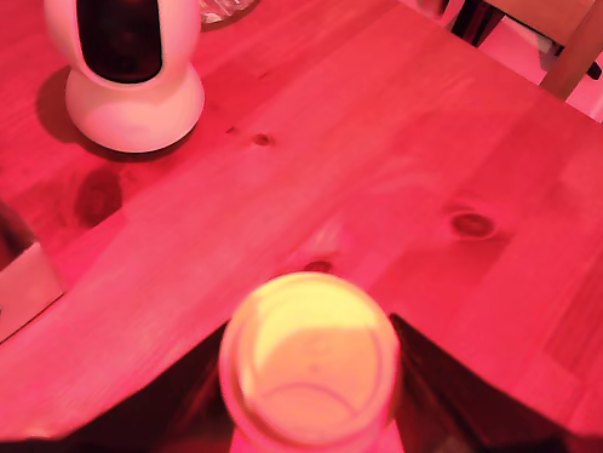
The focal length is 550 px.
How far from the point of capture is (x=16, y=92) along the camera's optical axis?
1.129ft

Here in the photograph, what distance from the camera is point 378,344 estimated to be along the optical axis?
0.099 meters

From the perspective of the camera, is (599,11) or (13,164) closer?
(13,164)

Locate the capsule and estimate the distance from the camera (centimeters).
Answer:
[311, 362], 9.6 centimeters

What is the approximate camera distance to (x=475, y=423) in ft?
0.274

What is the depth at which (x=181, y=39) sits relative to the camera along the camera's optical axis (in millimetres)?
282

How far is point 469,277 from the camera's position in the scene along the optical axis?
32.4 cm

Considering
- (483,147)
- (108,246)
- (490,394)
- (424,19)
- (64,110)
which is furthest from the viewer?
(424,19)

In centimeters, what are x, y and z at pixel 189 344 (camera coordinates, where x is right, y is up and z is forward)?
(-5.6, -5.9, 27.7)

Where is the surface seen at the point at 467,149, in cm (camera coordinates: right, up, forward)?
(11.4, 5.3, 37.9)

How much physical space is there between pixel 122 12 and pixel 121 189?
4.03 inches

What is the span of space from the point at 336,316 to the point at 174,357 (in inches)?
7.53

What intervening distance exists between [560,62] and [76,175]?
42.3 centimetres

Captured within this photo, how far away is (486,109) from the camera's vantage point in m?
0.404

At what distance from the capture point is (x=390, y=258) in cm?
32.3

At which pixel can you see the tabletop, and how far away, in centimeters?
(383, 160), 36.3 centimeters

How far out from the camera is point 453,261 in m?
0.329

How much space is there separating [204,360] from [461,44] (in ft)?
1.326

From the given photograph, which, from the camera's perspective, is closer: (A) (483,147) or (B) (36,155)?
(B) (36,155)
